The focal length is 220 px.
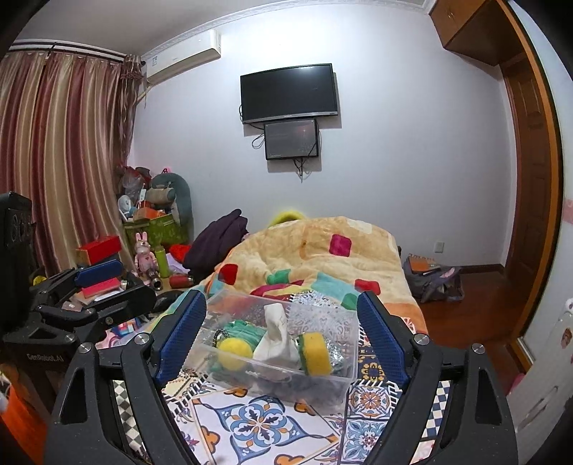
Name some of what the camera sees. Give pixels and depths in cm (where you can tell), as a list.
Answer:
- bag (429,279): 122.5 cm
- green cloth (247,331): 33.9 cm
- white cloth (277,339): 25.6 cm
- bunched patchwork blanket (315,250): 86.6 cm
- yellow ball (235,350): 26.9 cm
- clear plastic bin (352,339)

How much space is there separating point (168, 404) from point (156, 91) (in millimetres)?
2555

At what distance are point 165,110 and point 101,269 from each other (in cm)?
223.0

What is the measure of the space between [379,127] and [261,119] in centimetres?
88.6

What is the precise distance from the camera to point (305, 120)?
143.5cm

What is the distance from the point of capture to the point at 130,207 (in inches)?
67.43

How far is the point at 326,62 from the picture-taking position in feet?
4.269

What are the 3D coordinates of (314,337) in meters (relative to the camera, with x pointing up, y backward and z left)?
(-0.118, -0.240, -0.041)

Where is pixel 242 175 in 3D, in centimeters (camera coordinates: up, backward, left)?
(51.2, -175.2, 31.2)

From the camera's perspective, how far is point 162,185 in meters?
1.799

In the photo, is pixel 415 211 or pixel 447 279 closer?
pixel 447 279

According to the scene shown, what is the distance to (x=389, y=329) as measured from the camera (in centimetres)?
8.0

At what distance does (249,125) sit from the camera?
63.37 inches

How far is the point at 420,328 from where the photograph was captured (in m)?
0.438

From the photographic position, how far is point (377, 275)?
0.736m

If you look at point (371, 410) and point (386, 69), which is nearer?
point (371, 410)

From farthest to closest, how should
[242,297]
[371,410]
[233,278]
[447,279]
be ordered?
[447,279] > [233,278] > [242,297] > [371,410]

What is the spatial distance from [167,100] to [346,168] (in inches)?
71.75
